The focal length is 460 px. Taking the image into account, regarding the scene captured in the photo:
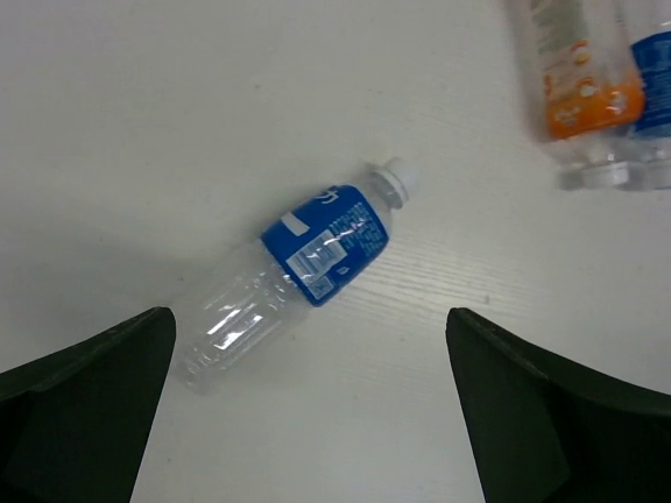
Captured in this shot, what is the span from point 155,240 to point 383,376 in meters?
0.196

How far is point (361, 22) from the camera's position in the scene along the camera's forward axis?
0.352m

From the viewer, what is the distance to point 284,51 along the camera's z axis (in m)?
0.341

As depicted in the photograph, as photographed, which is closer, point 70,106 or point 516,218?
point 70,106

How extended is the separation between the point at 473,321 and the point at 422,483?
27.6 cm

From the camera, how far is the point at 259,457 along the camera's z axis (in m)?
0.327

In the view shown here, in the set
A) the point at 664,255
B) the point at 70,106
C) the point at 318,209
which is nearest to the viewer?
the point at 318,209

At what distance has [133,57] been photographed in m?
0.322

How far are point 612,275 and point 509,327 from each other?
4.04 inches

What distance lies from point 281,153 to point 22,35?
0.192 meters

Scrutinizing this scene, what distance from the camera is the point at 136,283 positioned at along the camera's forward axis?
0.317 metres

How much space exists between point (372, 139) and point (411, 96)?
0.155ft

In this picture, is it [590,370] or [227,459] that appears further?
[227,459]

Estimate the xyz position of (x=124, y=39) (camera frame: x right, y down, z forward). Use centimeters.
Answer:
(-14.9, -15.0, 32.1)

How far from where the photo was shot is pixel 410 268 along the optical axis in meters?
0.352

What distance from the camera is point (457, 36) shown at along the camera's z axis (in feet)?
1.197

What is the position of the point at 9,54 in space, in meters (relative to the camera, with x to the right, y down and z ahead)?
(-0.222, -0.135, 0.308)

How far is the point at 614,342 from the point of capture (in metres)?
0.381

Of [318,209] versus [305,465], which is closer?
[318,209]

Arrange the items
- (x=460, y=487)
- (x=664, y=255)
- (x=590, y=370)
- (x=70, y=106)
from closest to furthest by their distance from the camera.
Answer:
(x=590, y=370)
(x=70, y=106)
(x=460, y=487)
(x=664, y=255)

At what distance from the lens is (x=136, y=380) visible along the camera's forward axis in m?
0.120

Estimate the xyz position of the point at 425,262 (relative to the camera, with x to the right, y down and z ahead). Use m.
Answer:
(0.070, 0.009, 0.354)

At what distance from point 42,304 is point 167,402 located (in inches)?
4.29
